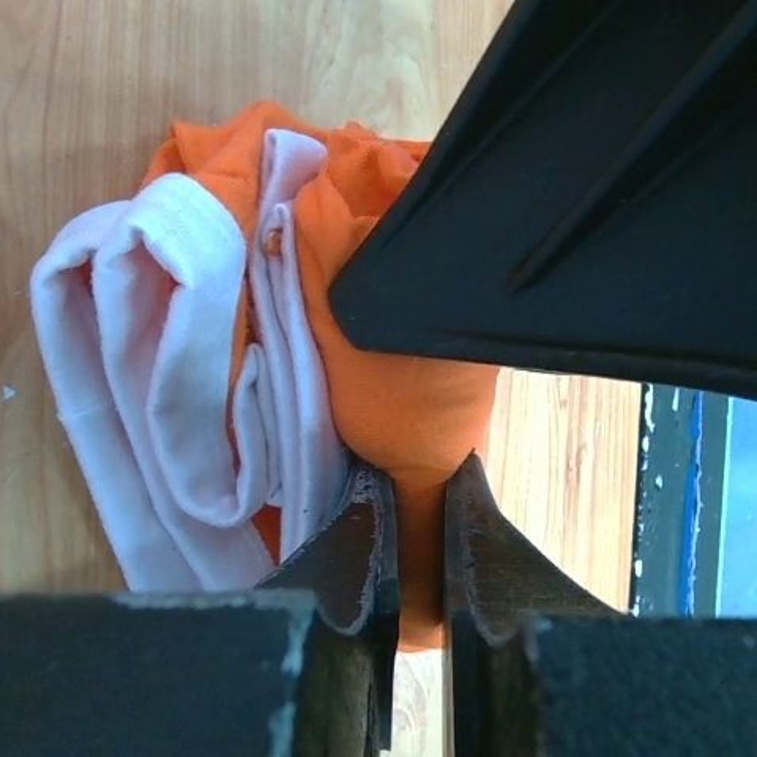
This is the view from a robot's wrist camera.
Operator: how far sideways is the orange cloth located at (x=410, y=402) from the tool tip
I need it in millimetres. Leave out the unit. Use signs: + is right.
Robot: -2
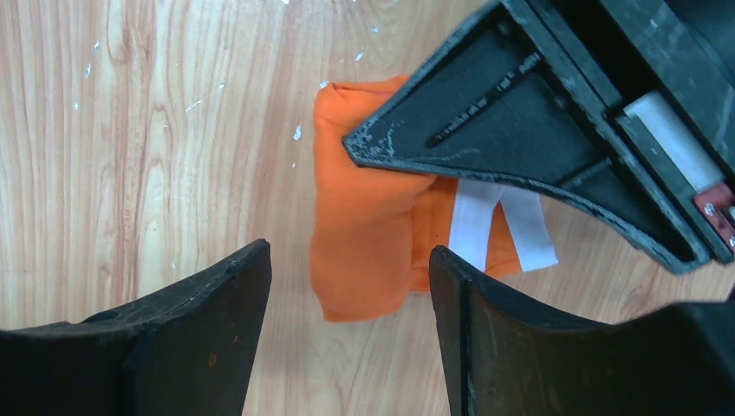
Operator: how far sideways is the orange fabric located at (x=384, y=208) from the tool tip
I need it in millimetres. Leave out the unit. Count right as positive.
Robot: +14
